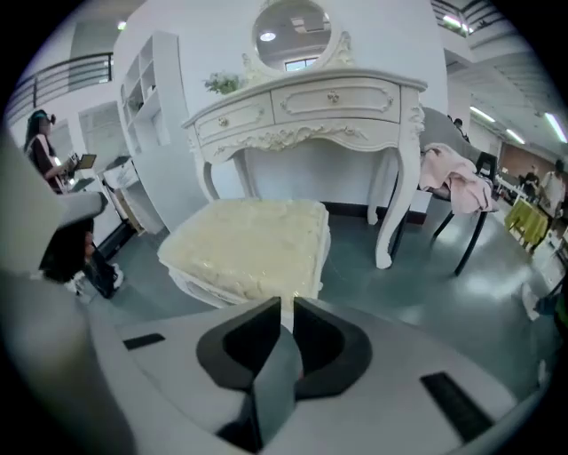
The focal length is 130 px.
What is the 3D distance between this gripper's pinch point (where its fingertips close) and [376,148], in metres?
0.463

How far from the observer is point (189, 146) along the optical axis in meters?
0.533

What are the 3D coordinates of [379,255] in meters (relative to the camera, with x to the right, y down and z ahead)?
(0.488, 0.130, 0.607)

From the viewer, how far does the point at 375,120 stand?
0.272 m

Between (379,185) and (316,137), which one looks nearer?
(316,137)

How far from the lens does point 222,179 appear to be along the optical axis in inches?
43.97

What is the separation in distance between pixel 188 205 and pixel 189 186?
7.28 inches

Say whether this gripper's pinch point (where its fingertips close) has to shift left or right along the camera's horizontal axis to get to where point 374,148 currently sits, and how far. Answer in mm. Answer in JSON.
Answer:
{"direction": "right", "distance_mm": 274}

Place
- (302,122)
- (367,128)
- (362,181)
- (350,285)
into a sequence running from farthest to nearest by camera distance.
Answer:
(362,181), (350,285), (302,122), (367,128)

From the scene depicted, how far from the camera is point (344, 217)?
0.993 metres

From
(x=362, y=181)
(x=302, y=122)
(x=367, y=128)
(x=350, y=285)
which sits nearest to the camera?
(x=367, y=128)

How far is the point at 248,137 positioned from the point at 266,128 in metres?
0.082

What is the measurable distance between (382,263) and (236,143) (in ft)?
3.036

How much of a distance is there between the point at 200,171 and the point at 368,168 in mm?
993

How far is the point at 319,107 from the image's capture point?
313 millimetres

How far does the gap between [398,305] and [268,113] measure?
1.026m

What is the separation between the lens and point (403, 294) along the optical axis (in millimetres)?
533

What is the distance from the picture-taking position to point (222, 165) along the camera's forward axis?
1015 millimetres

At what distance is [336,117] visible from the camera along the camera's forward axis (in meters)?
0.314

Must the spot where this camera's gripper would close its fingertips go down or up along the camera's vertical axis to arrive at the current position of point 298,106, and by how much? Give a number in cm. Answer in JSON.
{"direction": "up", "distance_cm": 44.8}

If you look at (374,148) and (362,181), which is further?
(362,181)

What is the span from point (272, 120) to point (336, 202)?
0.746m

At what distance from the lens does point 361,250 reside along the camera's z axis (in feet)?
2.548

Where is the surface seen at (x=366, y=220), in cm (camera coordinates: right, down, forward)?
(60.9, -7.3, 92.0)

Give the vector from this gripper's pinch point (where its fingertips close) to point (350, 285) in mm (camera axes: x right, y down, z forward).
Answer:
(358, 246, 549)

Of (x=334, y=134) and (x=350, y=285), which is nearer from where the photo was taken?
(x=334, y=134)

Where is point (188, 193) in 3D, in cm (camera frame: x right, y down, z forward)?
(-88.6, -34.1, 105.2)
